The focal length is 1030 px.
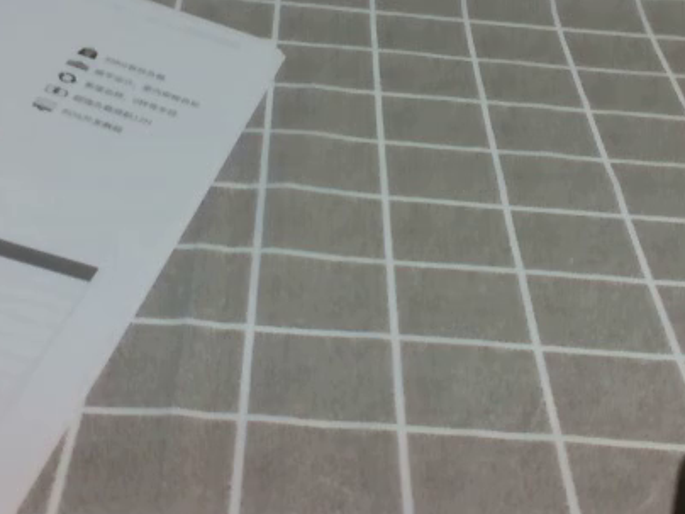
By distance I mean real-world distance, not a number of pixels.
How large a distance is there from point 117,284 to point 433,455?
4.74 inches

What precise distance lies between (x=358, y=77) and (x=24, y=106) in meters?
0.150

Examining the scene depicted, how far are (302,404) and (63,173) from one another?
13.6cm

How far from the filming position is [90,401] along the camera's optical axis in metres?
0.309

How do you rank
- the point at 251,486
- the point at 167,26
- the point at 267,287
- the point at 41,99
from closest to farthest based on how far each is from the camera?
1. the point at 251,486
2. the point at 267,287
3. the point at 41,99
4. the point at 167,26

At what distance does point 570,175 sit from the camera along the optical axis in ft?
1.436

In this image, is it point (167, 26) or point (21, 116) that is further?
point (167, 26)

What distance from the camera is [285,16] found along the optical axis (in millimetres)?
510

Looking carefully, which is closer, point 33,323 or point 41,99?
point 33,323

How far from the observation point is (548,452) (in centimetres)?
32.0

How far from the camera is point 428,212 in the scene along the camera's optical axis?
0.403 metres

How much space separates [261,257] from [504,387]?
98mm

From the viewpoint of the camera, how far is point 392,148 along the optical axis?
435 mm

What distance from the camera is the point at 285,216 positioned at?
39.0cm

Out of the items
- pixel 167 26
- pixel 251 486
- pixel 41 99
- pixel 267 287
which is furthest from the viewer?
pixel 167 26

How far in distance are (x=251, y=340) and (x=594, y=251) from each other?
0.145 meters

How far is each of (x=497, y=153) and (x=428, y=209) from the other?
0.183ft

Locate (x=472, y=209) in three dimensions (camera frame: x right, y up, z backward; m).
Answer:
(0.052, 0.019, -0.409)

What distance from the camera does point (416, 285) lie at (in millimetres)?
370

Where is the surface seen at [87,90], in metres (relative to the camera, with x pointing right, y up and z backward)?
(-0.106, 0.069, -0.429)

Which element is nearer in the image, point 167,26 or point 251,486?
point 251,486

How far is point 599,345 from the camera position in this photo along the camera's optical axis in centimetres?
36.0

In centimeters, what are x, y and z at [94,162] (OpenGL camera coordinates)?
(-9.5, 3.6, -39.4)
